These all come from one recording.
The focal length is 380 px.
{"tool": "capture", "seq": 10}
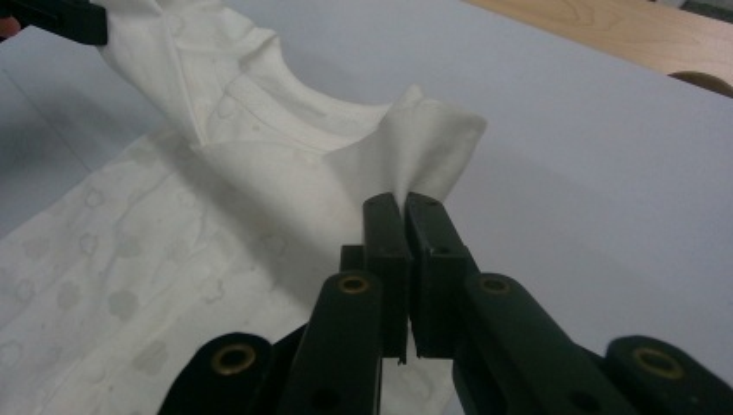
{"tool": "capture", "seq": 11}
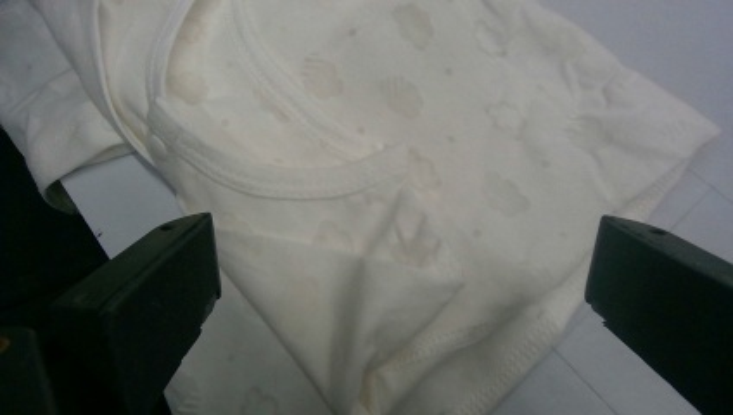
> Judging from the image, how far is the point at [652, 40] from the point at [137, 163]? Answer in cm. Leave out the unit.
23.4
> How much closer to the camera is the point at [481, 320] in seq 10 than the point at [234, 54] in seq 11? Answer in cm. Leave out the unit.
9.9
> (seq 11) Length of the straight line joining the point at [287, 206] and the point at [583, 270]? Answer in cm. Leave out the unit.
11.3
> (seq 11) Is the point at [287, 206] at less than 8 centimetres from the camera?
No.
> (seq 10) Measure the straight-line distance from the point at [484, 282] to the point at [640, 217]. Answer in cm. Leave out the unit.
17.5
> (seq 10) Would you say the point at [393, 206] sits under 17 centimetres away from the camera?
Yes.
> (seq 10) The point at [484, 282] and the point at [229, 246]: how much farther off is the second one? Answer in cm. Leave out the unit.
14.3
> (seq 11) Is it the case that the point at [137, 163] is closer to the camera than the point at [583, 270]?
No.
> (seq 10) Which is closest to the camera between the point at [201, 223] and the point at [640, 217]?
point at [640, 217]
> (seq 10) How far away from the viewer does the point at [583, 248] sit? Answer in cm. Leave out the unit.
19.5
